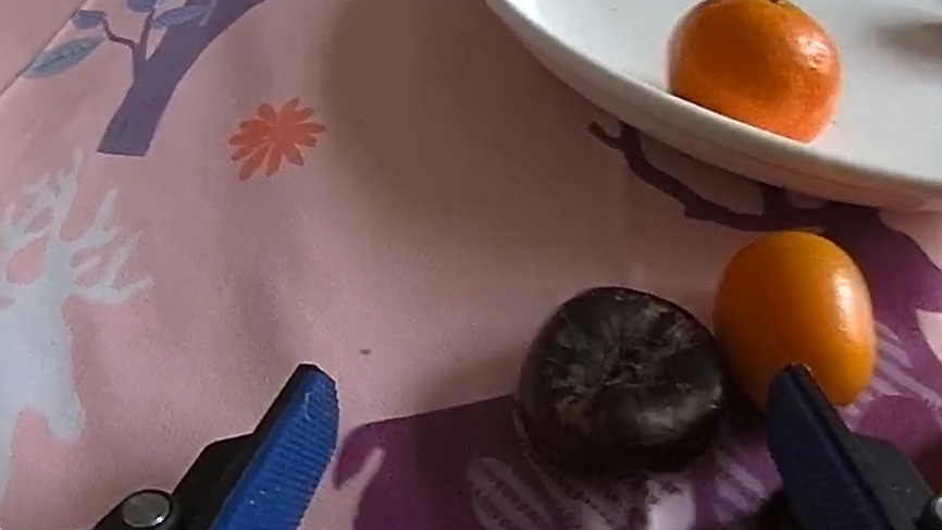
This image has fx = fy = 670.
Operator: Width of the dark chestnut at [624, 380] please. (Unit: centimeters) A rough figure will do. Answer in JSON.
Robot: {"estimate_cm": 4}
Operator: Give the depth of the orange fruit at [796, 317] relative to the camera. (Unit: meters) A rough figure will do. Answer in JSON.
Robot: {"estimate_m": 0.12}
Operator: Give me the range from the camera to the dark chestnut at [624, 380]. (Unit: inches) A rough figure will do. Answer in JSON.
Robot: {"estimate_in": 5}
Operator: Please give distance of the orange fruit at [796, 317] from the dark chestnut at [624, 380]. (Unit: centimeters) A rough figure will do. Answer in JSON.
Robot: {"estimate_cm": 3}
